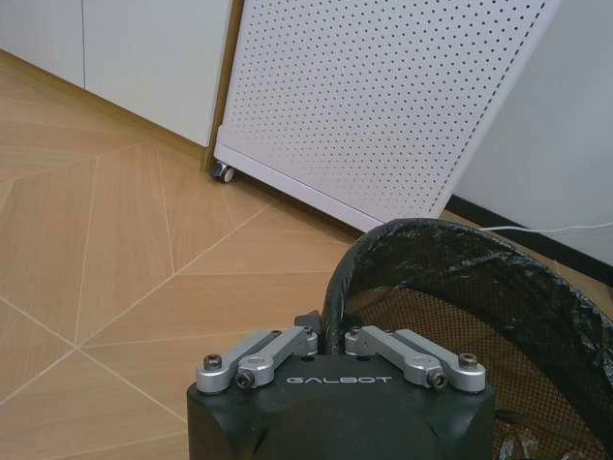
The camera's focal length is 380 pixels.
The real-world distance between the spot at (87, 341) and the spot at (15, 267) is approximately 7.4 in.
Relative to the camera, the spot at (15, 267) sits at a depth of 23.0 in.
The actual distance between the spot at (85, 22) and the spot at (513, 229) is close to 51.3 in.
The z-distance from the camera to the spot at (508, 48) is 24.8 in.
Between the spot at (85, 22) and the spot at (97, 339), the one that comes first in depth is the spot at (97, 339).
Measured from the camera, the spot at (513, 229) is 46.3 in away.
The estimated distance from the spot at (97, 339) to the spot at (13, 440) is 5.7 in.
